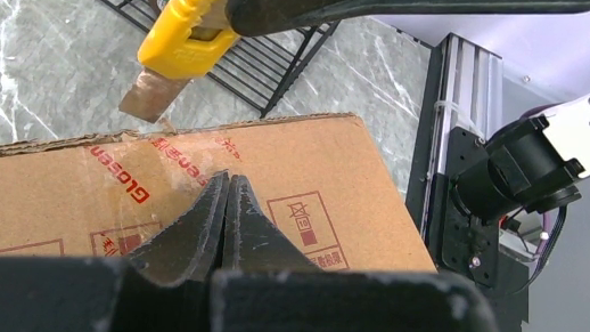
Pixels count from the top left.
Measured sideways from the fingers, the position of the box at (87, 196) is 4 centimeters left.
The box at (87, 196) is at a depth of 14 centimeters.
